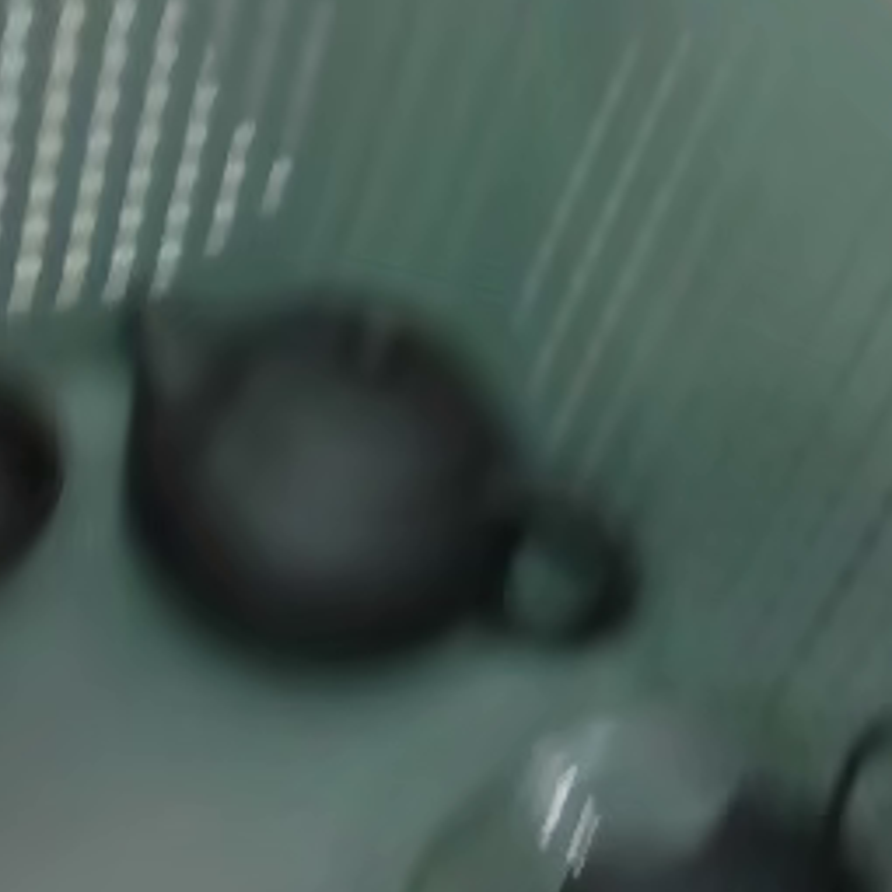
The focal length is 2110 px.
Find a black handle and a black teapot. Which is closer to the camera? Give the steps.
Black handle: pixel (554, 529), depth ≈ 44.3 cm
Black teapot: pixel (337, 505), depth ≈ 40.2 cm
Compare the depths: 40.2 < 44.3
Closer to the camera: black teapot
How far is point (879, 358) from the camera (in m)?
0.381
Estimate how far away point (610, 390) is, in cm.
44.8
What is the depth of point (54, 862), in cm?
37.8
